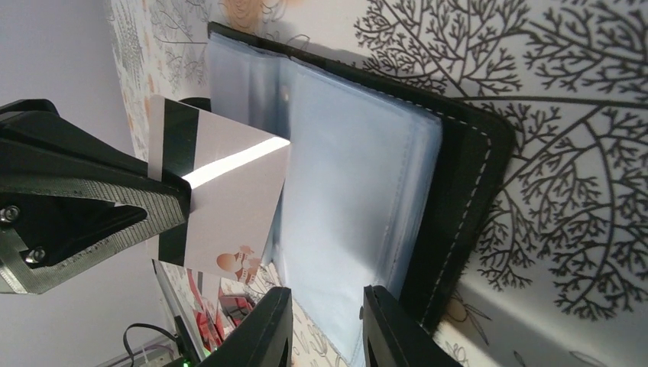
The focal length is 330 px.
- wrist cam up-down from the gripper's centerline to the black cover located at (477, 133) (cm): up: 5.3
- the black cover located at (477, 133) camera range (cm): 6.6
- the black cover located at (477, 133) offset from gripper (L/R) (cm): right: 2.9
